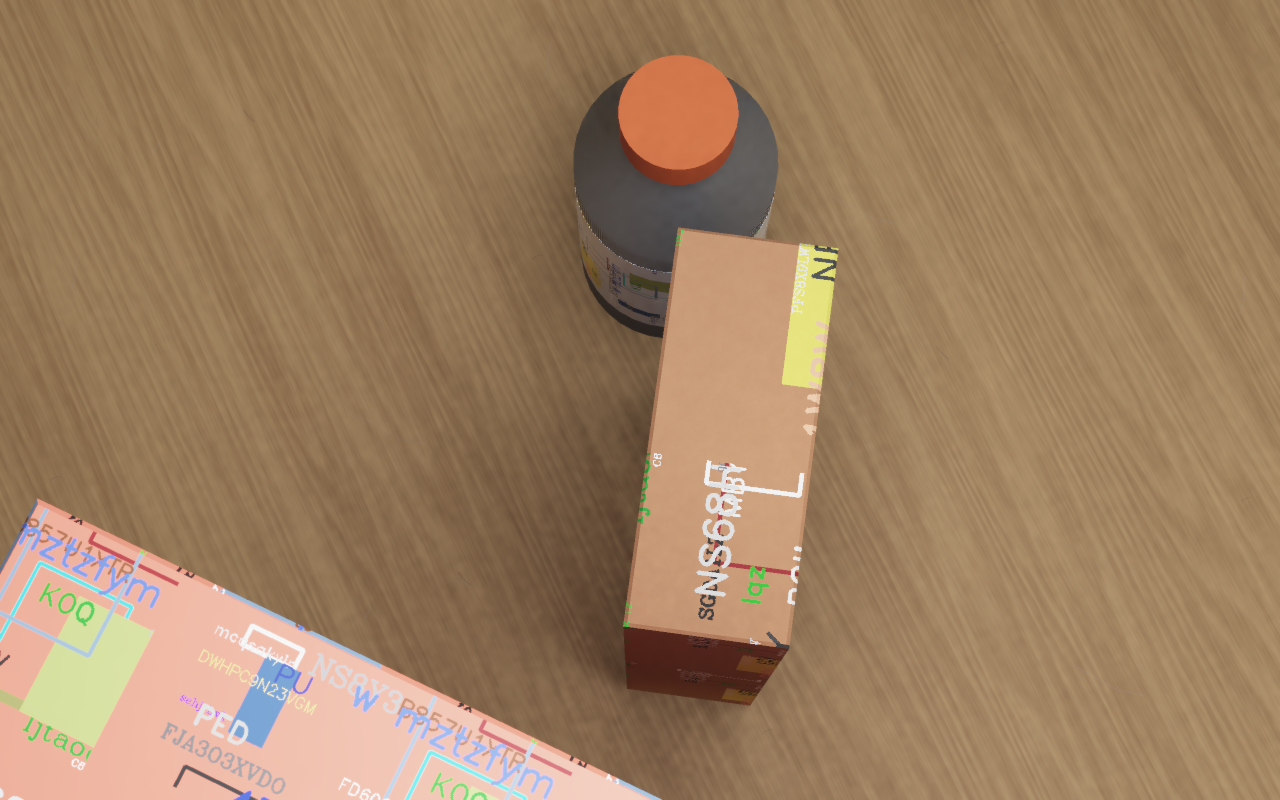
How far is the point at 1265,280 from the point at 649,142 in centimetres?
22.9

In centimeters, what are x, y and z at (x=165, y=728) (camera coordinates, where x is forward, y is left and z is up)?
(34.7, 7.3, -5.0)

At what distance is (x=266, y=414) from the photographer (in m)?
0.681

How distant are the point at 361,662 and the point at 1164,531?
0.381 metres

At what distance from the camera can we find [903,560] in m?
0.672

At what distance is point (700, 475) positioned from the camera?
498 millimetres

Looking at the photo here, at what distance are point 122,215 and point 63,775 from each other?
1.223ft

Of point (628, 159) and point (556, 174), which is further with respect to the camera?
point (556, 174)

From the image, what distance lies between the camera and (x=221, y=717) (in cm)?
34.7

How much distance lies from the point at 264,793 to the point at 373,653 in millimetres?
322

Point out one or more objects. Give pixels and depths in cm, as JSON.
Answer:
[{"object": "bottle", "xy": [666, 179], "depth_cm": 57.0}]

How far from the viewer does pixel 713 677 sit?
1.923 ft

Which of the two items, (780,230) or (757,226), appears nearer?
(757,226)

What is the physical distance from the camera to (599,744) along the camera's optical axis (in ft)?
2.169

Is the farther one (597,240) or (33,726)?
(597,240)

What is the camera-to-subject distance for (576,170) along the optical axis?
0.601m

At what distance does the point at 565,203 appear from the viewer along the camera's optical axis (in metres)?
0.694

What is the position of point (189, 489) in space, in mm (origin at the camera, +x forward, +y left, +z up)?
(676, 135, -27)
